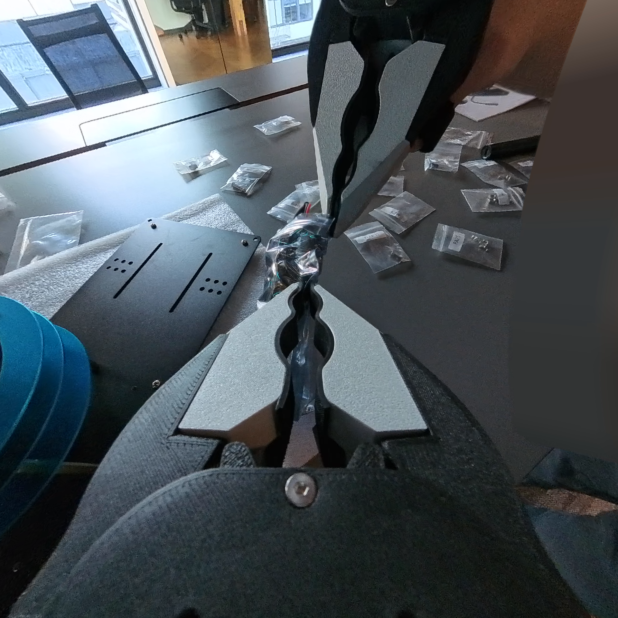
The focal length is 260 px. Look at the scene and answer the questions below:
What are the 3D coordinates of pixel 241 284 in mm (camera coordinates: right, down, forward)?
(-59, -21, 226)

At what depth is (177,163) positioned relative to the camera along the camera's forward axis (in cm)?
34.4

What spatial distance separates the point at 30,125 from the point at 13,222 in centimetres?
29.2

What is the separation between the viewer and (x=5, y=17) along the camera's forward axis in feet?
6.442

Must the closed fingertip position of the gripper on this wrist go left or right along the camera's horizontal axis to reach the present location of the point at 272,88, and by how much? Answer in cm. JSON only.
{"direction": "left", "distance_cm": 6.9}

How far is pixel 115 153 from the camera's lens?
37.3 centimetres

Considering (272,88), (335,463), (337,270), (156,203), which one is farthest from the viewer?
(272,88)

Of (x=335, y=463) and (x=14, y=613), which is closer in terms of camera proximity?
(x=14, y=613)

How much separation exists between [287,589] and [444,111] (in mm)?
205

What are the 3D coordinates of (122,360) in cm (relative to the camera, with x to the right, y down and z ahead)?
(-13.2, 3.7, 18.4)

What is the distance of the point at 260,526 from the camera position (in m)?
0.045

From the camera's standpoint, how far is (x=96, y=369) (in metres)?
0.182

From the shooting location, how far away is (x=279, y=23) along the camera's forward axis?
9.450 feet

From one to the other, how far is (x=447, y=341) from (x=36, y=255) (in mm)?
384

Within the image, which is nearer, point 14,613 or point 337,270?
point 14,613

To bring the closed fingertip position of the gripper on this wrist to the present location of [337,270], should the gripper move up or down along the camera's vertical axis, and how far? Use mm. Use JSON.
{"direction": "up", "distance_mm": 21}

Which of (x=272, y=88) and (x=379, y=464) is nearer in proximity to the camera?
(x=379, y=464)

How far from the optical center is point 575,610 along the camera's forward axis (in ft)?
0.131

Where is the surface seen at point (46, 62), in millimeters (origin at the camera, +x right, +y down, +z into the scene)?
(-1486, -1396, 1468)

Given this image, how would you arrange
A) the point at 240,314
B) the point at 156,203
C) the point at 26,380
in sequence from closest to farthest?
the point at 26,380
the point at 240,314
the point at 156,203

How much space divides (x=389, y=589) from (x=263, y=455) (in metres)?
0.129

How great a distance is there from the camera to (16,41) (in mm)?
2054

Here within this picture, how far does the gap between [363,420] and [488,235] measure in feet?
0.871

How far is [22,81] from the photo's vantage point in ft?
7.156

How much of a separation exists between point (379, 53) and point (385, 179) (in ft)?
0.228

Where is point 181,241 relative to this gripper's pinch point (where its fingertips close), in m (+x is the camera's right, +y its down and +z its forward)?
(-0.123, -0.050, 0.097)

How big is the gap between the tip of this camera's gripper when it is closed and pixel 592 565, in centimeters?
58.7
